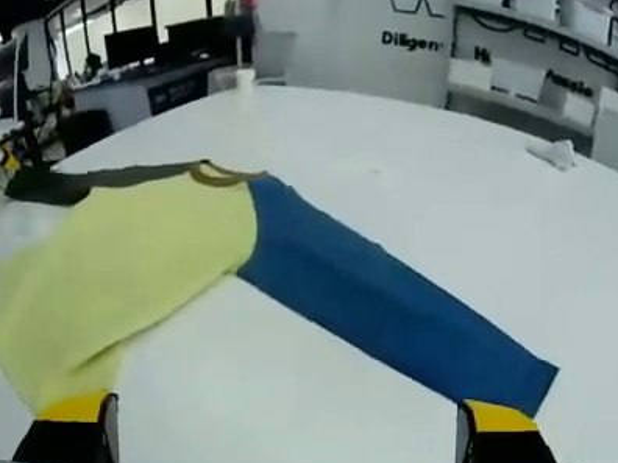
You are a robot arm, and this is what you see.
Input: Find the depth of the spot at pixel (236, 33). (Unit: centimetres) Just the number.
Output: 232.2
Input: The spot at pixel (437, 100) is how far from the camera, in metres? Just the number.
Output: 2.346
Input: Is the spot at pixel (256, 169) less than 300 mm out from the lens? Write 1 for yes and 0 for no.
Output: 0
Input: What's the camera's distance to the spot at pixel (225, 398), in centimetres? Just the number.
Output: 21.3
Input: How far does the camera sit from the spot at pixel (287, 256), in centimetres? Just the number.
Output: 34.3
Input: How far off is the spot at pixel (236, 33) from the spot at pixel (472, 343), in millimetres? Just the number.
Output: 2795
